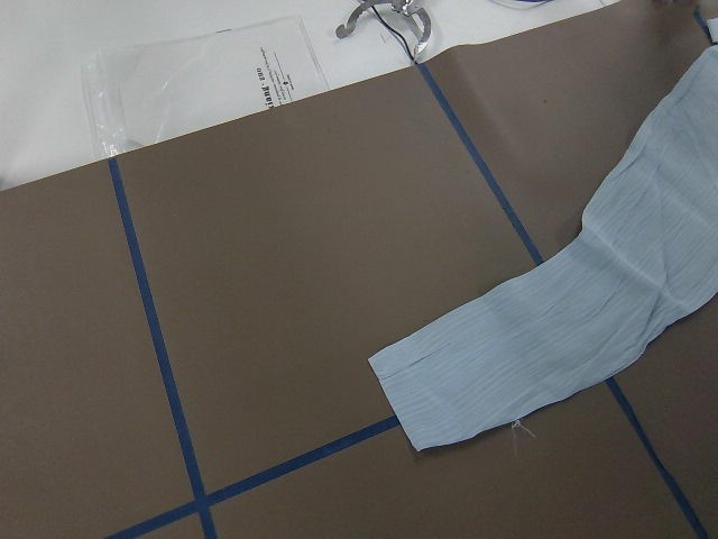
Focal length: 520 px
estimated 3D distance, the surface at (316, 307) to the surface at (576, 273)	28.0 cm
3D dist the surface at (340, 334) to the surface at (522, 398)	18.8 cm
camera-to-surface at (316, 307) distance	54.3 cm
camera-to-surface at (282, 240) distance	57.4 cm
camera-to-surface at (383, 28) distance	84.6 cm
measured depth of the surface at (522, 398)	50.6 cm
